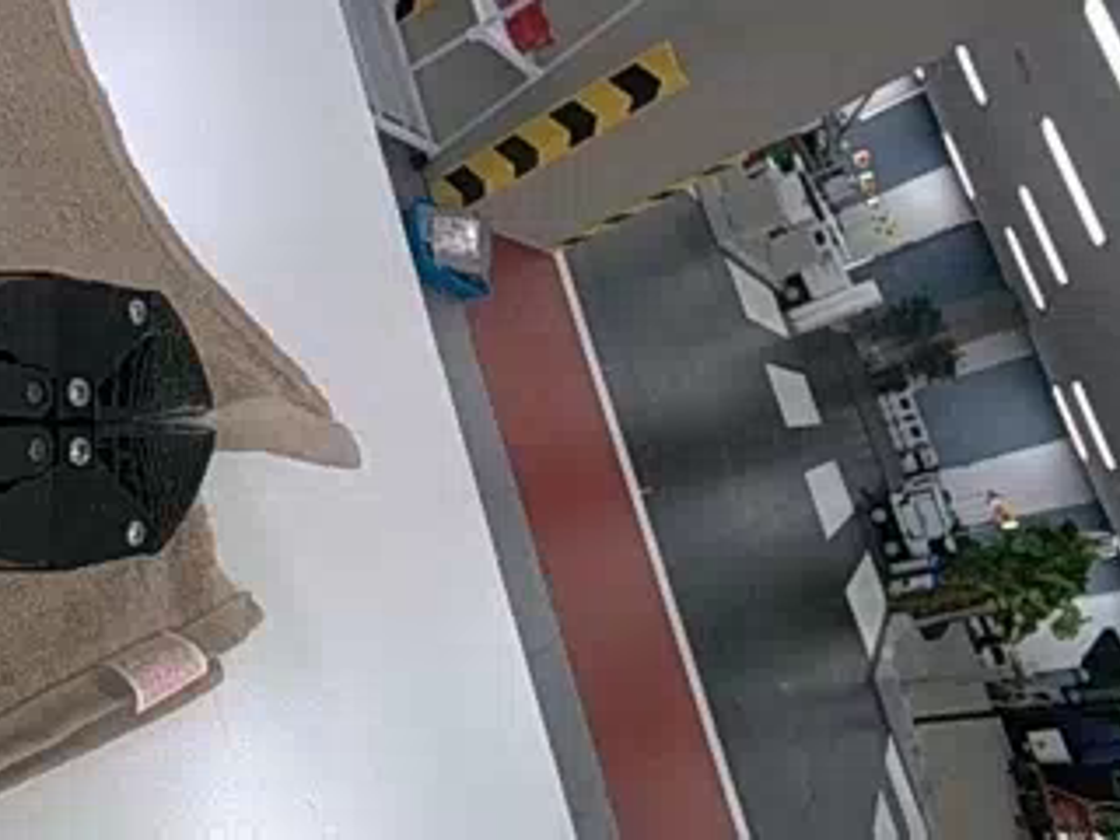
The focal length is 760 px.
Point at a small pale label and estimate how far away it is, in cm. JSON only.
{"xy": [162, 663], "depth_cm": 28.4}
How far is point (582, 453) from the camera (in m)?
2.75
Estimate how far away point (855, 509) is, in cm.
731.0
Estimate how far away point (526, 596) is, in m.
2.15
